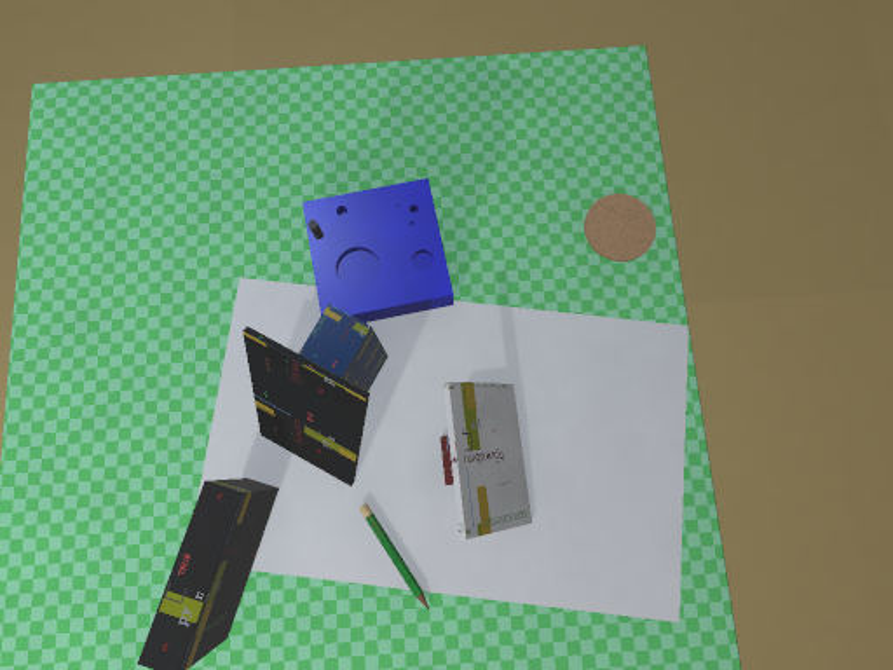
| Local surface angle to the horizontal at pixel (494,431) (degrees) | 47 |
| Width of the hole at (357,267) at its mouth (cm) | 5 |
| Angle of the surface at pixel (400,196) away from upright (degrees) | 89 |
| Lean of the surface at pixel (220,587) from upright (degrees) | 0 |
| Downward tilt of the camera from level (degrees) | 78 |
